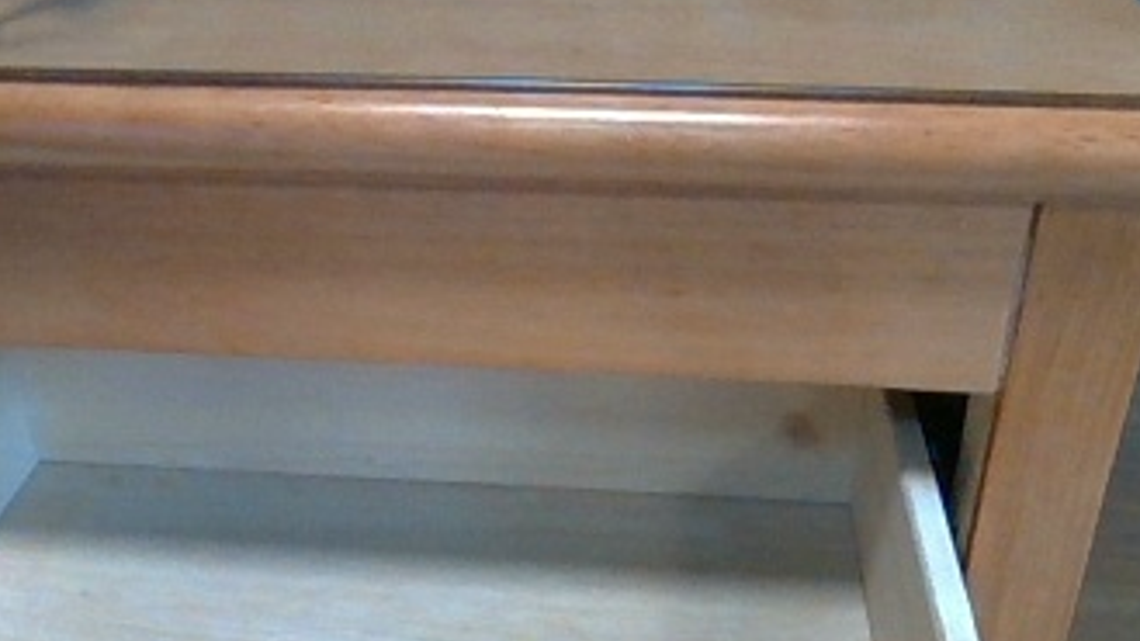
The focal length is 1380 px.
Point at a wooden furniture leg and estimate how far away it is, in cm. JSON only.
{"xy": [1048, 438], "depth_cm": 41.3}
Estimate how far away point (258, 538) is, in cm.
53.2
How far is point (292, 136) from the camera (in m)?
0.380
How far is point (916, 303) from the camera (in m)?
0.393
